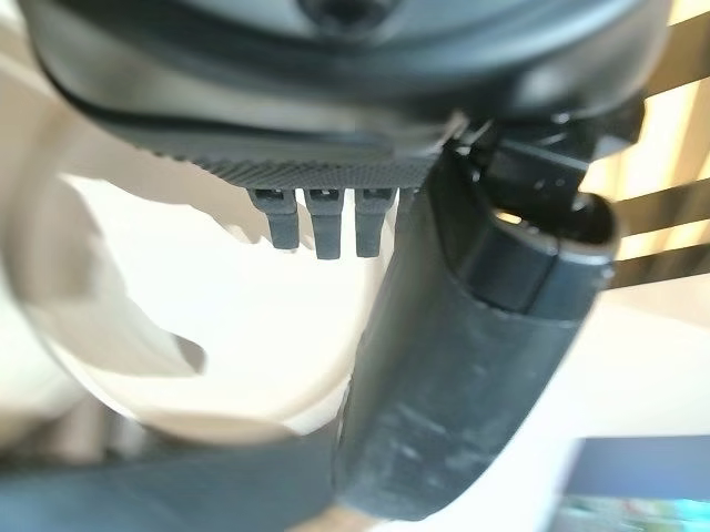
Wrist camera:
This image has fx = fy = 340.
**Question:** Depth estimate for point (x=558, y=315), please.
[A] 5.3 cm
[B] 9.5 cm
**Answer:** A

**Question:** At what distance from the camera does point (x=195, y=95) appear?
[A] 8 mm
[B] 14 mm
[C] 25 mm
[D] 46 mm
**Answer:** D

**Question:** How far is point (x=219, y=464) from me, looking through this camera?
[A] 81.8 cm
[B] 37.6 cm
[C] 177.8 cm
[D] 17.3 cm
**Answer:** D

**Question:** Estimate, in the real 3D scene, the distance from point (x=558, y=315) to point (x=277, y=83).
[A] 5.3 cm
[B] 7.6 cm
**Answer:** A

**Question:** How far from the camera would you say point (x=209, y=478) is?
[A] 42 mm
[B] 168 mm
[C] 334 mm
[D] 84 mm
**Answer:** B

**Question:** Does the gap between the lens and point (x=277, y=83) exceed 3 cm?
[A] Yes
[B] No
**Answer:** A

